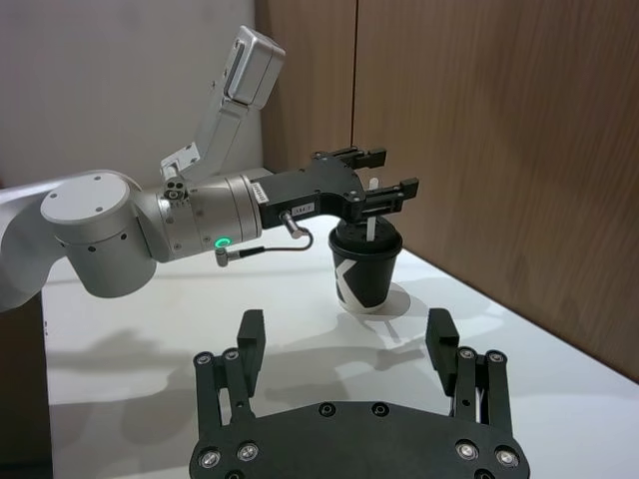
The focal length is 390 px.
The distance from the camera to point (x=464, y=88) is 0.473 metres.
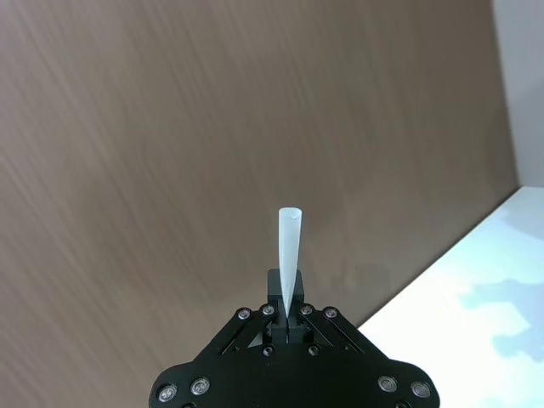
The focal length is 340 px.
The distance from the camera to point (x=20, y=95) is 0.289 metres.
